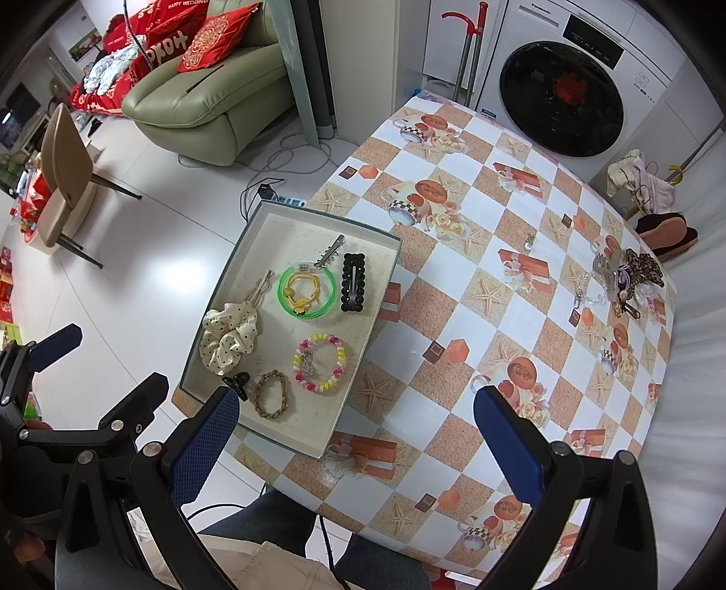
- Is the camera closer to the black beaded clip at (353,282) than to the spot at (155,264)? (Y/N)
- Y
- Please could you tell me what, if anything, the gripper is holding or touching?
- Nothing at all
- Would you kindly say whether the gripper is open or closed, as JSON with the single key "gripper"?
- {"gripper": "open"}
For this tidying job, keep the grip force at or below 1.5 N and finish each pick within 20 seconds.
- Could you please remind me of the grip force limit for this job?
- 1.5 N at most
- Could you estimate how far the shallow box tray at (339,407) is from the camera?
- 12.9 inches
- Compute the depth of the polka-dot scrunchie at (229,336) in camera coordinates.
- 12.3 inches
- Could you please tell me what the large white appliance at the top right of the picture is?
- It is a front-loading washing machine with a dark round door.
